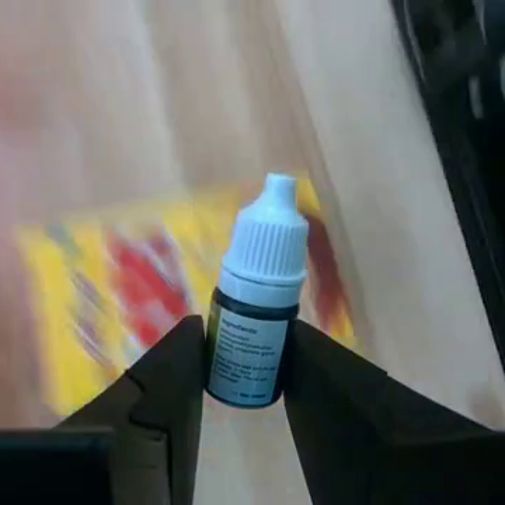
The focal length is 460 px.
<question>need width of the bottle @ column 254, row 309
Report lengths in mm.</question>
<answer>16</answer>
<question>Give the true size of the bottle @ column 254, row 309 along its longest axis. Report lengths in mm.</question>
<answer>49</answer>
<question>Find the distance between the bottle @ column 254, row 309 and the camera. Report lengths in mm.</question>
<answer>89</answer>
